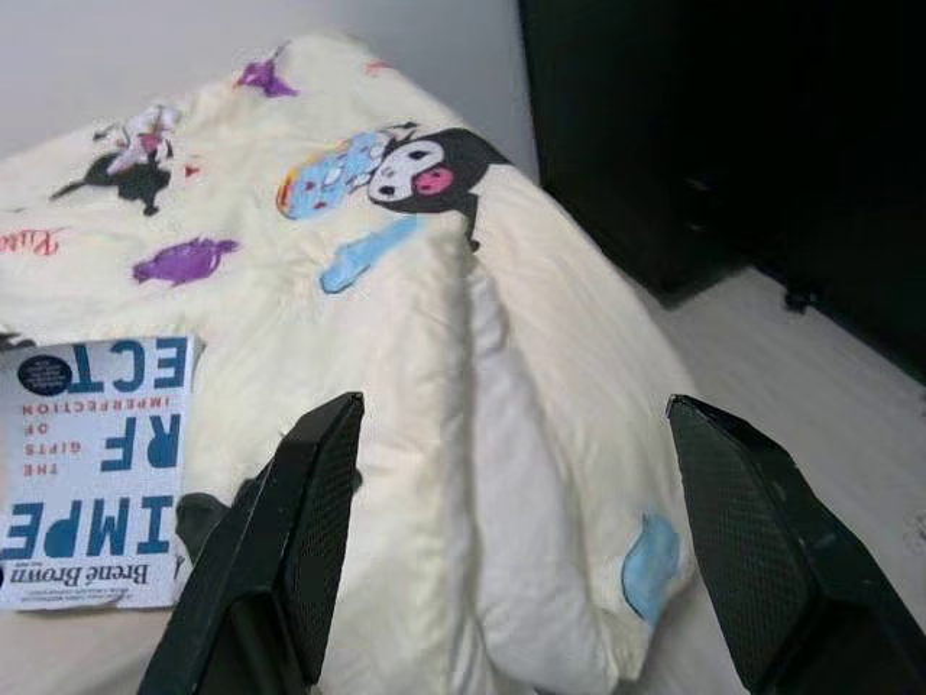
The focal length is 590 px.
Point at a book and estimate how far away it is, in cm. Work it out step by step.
Location: (94, 449)
Edge pixels: (98, 342), (98, 605)
Size in pixels = 605 - 342 = 263 px
Real size ≈ 18.9 cm
Depth = focal length × real size / size in pixels = 590 × 18.9 / 263 = 42.4 cm
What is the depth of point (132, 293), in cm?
61.2
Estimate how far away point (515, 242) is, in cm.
54.3
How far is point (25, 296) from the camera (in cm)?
64.1
